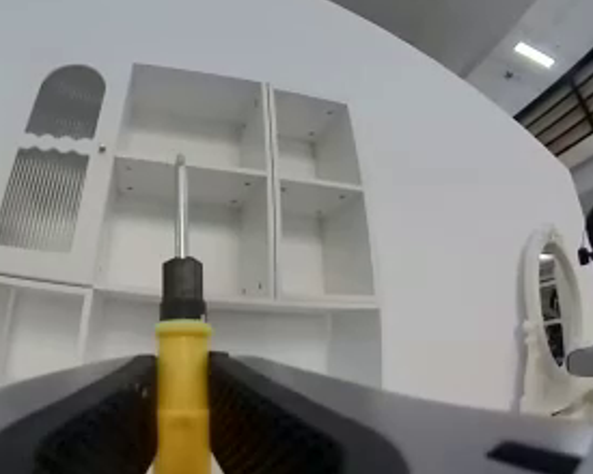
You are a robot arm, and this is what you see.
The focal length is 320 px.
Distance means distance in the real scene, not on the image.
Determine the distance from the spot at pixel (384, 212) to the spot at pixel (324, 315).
44.5 centimeters
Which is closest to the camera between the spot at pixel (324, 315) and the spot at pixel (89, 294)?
the spot at pixel (89, 294)
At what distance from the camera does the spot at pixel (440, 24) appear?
485.4 centimeters
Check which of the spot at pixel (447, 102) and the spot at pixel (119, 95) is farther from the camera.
the spot at pixel (447, 102)
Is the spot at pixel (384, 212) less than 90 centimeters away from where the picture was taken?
no
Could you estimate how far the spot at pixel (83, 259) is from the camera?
56.1 centimeters
